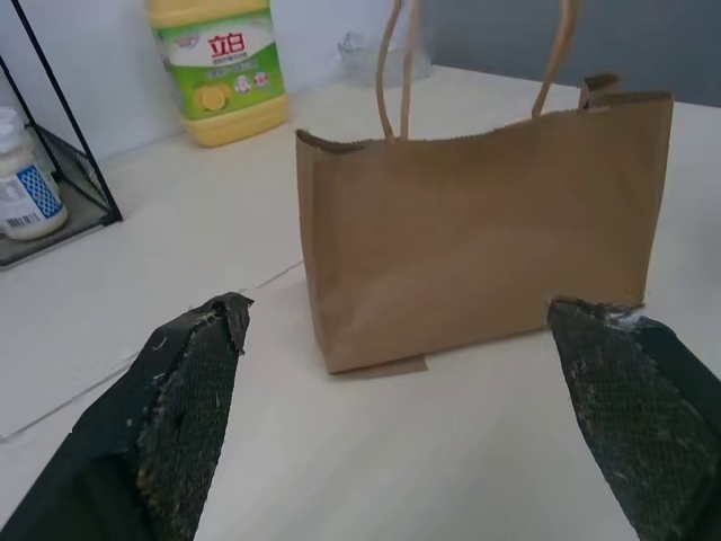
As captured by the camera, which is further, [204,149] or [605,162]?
[204,149]

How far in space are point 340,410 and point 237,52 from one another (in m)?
0.470

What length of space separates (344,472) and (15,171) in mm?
401

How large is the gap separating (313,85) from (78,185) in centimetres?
40.4

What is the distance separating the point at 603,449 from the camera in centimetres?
8.0

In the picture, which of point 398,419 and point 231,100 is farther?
point 231,100

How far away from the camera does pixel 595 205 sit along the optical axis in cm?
24.2

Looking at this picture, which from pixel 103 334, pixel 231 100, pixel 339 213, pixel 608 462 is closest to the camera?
pixel 608 462

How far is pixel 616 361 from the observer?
0.075 m

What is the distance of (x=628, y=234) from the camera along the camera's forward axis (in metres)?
0.251

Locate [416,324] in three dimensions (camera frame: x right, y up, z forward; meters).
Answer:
(0.032, -0.029, 0.254)

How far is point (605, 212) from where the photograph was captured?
244 millimetres

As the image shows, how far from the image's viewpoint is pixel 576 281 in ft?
0.849

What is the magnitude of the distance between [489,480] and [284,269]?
0.709 ft

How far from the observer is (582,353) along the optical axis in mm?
86

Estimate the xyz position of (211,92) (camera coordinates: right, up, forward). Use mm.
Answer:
(-183, 221, 540)

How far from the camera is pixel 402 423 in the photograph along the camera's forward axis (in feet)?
0.775

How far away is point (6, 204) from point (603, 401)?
0.498m

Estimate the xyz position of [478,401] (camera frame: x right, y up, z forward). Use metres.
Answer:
(0.064, -0.071, 0.242)

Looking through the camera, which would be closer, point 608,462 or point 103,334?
point 608,462

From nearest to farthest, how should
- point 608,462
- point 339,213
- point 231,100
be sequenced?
point 608,462 < point 339,213 < point 231,100

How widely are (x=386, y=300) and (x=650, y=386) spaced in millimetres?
182

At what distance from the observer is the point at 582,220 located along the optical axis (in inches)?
9.65
